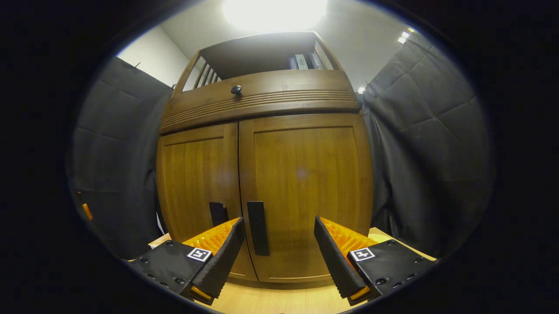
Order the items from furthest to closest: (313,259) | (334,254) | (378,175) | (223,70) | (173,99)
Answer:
(378,175)
(223,70)
(173,99)
(313,259)
(334,254)

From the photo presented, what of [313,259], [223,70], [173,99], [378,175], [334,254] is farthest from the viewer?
[378,175]

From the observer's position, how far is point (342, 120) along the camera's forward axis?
25.4 cm

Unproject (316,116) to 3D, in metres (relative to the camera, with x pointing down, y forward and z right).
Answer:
(-0.099, 0.261, 0.073)

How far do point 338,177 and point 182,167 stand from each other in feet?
1.12

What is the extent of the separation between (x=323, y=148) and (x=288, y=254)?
0.27 m

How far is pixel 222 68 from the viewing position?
1.908 feet

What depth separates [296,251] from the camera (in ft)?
0.79

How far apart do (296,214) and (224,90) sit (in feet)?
1.21

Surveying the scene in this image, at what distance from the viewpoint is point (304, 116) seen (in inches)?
10.39

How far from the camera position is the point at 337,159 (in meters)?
0.25

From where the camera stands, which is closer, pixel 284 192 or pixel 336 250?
pixel 336 250

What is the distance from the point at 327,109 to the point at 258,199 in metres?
0.25

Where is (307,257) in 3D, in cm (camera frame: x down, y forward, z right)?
(24.7, 23.7, 6.0)

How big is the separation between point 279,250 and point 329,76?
484mm

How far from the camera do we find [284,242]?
24.4 centimetres

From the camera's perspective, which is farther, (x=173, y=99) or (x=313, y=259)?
(x=173, y=99)

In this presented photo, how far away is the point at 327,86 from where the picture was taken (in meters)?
0.28

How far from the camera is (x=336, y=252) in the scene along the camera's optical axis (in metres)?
0.07

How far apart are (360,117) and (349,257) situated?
0.938 feet

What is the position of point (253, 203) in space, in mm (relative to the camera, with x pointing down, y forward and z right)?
(88, 240, -49)

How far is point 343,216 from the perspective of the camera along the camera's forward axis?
0.24m

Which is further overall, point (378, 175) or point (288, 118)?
point (378, 175)
